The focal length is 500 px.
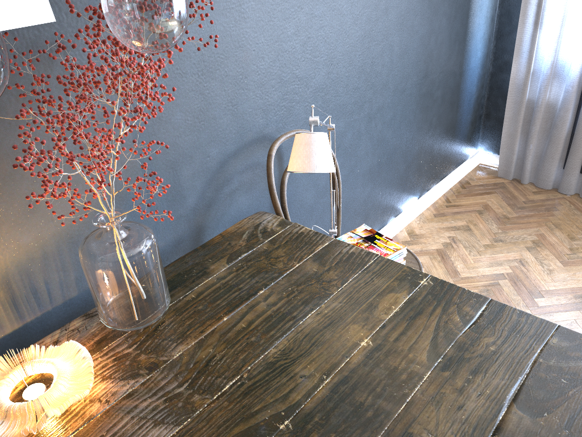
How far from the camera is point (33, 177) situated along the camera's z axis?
124 cm

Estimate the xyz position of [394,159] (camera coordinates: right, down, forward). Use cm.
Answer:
(54, -35, 266)

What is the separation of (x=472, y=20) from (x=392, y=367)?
2451 mm

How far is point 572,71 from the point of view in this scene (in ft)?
9.19

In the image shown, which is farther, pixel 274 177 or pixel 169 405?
pixel 274 177

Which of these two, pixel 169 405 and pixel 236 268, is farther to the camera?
pixel 236 268

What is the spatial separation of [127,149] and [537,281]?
6.56ft

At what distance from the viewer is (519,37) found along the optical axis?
114 inches

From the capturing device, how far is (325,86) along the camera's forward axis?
6.64ft

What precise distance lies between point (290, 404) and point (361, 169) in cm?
157

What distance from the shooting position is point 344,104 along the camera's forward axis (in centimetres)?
216

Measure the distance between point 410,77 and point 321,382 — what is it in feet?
6.16

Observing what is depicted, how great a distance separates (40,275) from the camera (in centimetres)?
133

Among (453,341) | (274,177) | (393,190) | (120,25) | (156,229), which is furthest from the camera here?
(393,190)

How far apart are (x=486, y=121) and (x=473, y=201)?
676 millimetres

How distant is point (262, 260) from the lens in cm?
147

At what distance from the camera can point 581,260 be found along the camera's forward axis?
8.36 feet

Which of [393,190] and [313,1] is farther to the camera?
[393,190]

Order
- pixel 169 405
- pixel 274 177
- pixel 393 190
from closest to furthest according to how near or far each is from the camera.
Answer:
pixel 169 405, pixel 274 177, pixel 393 190

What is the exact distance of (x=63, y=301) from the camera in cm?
141

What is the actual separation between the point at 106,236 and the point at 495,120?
117 inches

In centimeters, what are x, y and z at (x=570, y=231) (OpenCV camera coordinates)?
(154, 3, 278)

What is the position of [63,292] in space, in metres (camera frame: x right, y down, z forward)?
(-0.63, 0.18, 1.40)
